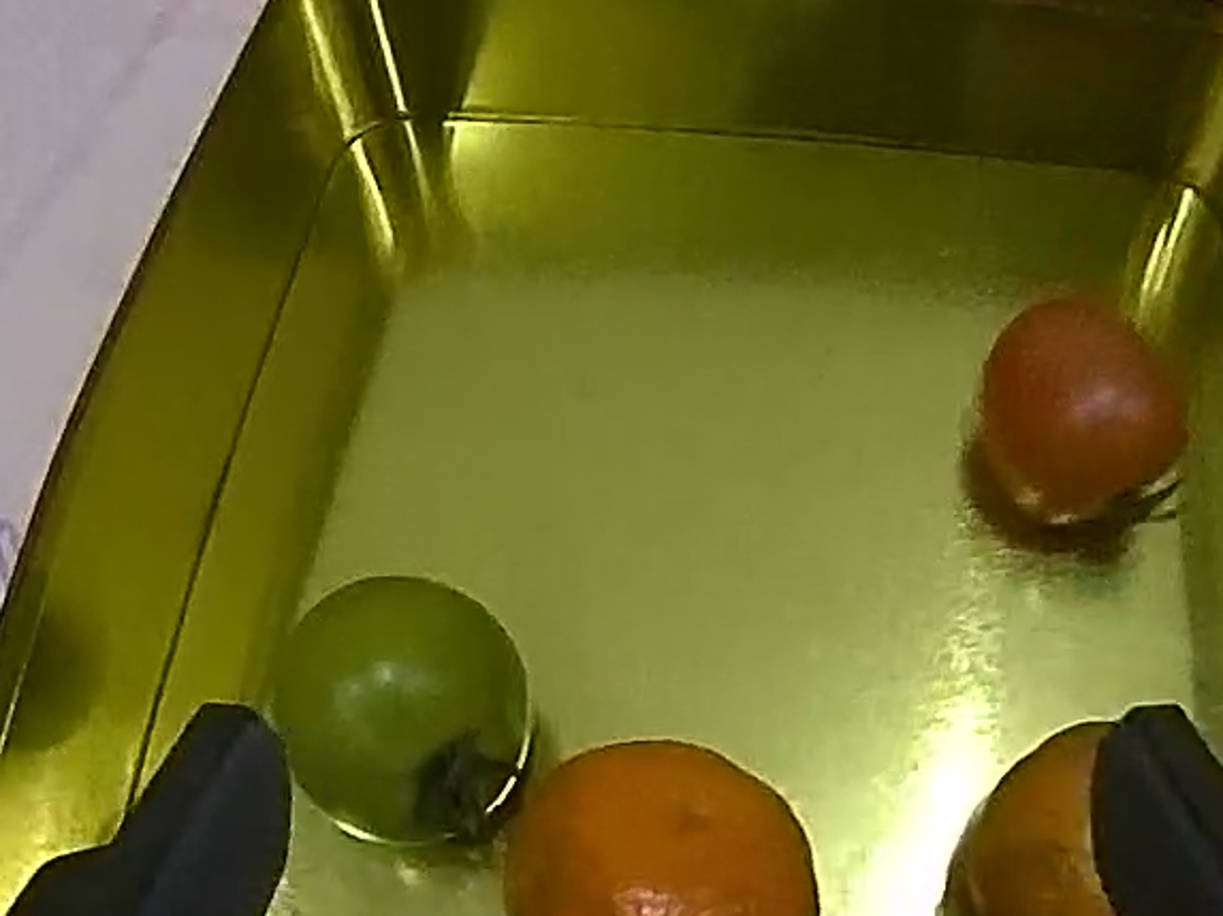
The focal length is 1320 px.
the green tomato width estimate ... 1.4 in.
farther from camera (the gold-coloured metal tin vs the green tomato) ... The gold-coloured metal tin.
